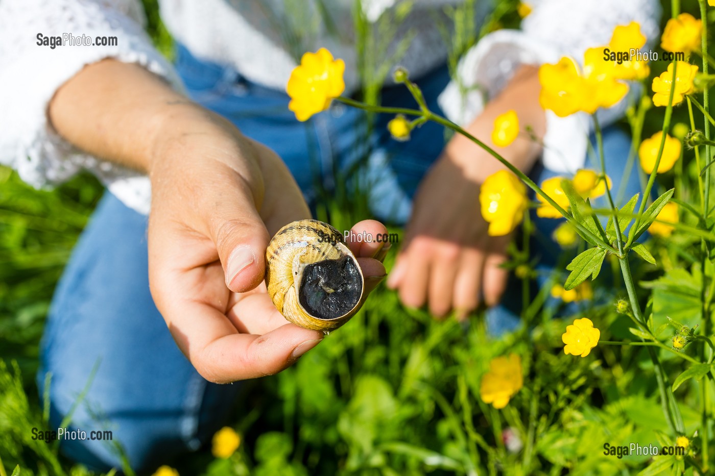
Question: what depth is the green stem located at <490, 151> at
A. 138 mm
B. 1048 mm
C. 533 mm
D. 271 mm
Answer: D.

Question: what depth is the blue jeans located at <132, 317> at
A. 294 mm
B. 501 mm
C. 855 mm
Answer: B.

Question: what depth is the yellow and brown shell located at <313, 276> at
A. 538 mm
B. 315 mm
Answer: B.

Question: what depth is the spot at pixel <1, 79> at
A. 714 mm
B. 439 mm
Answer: B.

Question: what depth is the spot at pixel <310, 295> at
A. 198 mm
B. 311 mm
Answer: B.

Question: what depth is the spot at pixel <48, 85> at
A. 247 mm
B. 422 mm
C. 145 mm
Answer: B.

